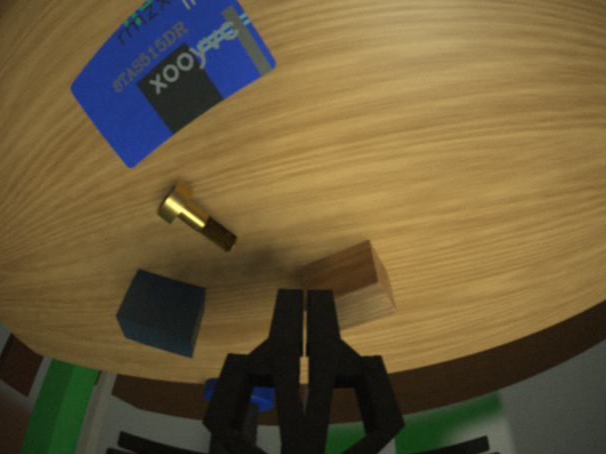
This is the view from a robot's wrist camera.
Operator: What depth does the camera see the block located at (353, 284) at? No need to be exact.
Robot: 129 mm
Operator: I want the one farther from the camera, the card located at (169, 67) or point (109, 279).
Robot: Point (109, 279)
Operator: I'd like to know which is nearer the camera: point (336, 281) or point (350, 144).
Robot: Point (350, 144)
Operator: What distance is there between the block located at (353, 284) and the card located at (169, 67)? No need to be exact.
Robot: 123 mm
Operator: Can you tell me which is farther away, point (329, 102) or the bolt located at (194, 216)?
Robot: The bolt located at (194, 216)
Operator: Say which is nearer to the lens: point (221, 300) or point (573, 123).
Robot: Point (573, 123)
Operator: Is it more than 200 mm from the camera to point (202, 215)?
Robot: No
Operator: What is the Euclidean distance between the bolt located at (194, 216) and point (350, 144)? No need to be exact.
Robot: 74 mm
